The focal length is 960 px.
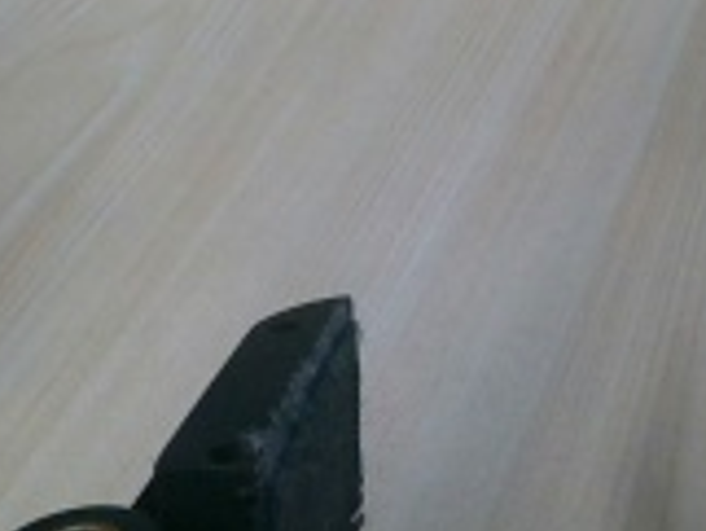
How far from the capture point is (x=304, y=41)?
0.796ft

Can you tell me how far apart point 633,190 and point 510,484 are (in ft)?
0.238

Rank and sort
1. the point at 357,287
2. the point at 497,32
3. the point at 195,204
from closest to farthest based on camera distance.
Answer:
the point at 357,287 < the point at 195,204 < the point at 497,32

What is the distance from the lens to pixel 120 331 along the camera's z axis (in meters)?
0.195

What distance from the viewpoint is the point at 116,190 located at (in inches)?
8.65

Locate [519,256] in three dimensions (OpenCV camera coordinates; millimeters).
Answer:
(34, -2, 191)

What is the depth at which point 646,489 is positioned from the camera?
0.155 meters

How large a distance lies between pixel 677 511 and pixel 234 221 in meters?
0.109

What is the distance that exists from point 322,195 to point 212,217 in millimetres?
23

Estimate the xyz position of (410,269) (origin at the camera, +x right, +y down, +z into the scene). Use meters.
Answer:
(0.012, 0.001, 0.193)

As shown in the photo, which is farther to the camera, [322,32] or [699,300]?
[322,32]

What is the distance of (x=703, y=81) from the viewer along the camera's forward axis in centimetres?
21.4

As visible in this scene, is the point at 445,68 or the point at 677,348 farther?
the point at 445,68

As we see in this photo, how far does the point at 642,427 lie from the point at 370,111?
0.328ft

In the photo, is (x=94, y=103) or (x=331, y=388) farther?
(x=94, y=103)

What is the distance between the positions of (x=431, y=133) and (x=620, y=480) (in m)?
0.093

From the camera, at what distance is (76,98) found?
0.791 feet

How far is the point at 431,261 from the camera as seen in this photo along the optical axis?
19.4 centimetres

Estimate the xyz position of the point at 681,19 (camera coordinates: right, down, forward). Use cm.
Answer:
(8.1, -6.1, 22.8)

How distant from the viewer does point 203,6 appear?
0.257 meters

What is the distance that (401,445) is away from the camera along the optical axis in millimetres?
169

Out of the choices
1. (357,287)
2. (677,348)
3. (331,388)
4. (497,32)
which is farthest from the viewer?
(497,32)

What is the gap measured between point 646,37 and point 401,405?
0.115 meters
